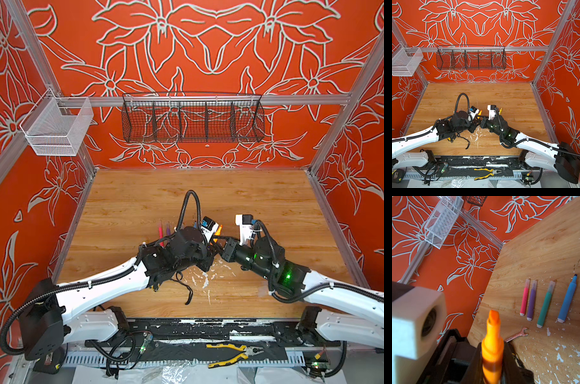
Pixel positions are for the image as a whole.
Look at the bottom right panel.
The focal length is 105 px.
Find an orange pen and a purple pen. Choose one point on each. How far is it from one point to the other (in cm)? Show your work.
Orange pen: at (492, 342), depth ≈ 6.7 cm
Purple pen: at (531, 300), depth ≈ 35.1 cm
Difference in the image plane ≈ 12.8 cm
Depth difference = 35.1 - 6.7 = 28.4 cm
Straight-line distance = √(difference in the image plane² + depth difference²) = √(12.8² + 28.4²) = 31.2 cm
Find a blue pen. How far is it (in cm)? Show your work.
Pixel: (567, 298)
Edges: (560, 322), (576, 274)
Span in pixels = √((576 - 560)² + (322 - 274)²) = 51 px
True span ≈ 12.2 cm
Depth = focal length × true span / span in pixels = 105 × 12.2 / 51 = 25.1 cm
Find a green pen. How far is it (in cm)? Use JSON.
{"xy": [545, 305], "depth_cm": 30.1}
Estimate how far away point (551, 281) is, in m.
0.32
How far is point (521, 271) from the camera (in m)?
0.48
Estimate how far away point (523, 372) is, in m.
0.10
